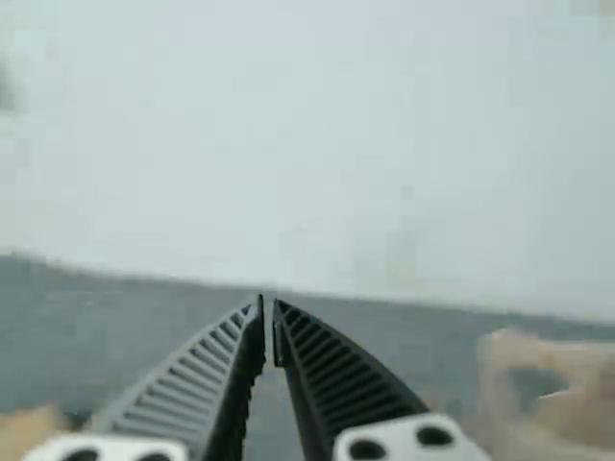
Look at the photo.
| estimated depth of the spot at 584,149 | 16.7 in. |
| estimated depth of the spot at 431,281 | 21.4 in. |
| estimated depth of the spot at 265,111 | 18.2 in. |
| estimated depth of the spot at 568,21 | 14.2 in. |
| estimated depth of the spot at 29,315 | 18.5 in. |
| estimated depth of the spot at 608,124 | 15.9 in. |
